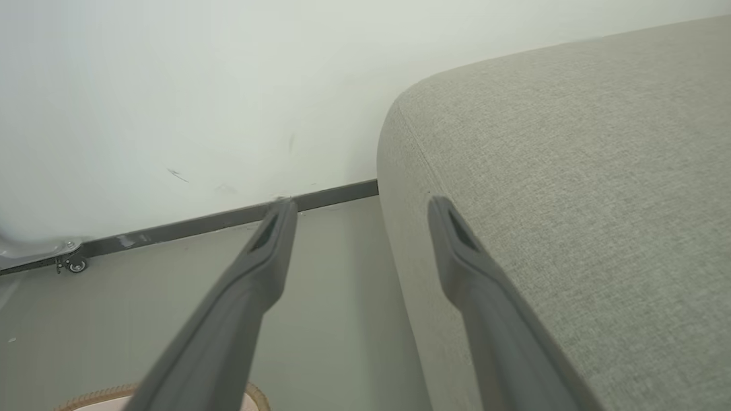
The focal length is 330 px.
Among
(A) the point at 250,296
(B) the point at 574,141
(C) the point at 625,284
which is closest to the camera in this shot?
(A) the point at 250,296

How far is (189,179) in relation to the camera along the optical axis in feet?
2.43

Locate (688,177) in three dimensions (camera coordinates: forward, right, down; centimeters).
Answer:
(19.6, 18.6, -1.6)

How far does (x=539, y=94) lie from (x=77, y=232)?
1.00 m

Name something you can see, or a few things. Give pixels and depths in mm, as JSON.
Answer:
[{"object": "seat", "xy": [587, 178], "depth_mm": 216}, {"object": "white wall", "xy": [148, 57], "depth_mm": 586}]

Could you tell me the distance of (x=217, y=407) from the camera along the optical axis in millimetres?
57

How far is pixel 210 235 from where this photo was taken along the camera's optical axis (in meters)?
0.82

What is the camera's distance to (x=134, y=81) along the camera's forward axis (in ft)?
1.98

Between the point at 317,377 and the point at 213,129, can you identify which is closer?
the point at 317,377

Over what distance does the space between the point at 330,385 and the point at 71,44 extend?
733mm

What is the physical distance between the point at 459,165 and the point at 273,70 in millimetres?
487

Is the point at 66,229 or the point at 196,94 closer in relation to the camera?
the point at 196,94

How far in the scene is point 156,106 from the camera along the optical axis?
63.7 cm

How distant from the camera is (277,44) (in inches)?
23.93

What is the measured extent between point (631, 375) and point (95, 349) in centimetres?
81.4

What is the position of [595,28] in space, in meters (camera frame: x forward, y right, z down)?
(0.664, 0.441, -0.339)

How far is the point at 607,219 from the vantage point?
0.19 m

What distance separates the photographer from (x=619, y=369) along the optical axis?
144 millimetres
